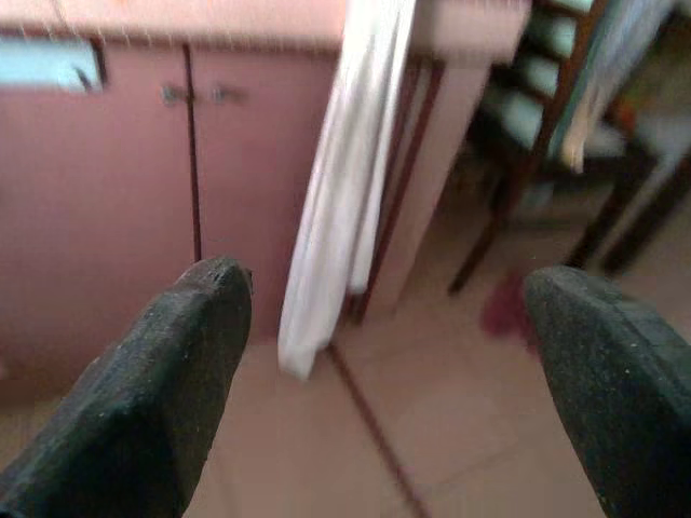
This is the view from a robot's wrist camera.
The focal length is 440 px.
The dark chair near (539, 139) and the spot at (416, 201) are 28.7 cm apart.
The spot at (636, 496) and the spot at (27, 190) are 63.7 cm apart.
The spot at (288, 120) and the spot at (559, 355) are 56.5 cm apart.
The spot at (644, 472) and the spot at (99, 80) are 55.4 cm apart.
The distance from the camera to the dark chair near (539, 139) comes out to 84.7 cm.
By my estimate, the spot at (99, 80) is 46.7 cm from the camera.
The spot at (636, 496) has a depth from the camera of 6.4 cm.
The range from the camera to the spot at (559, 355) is 8.5 cm.
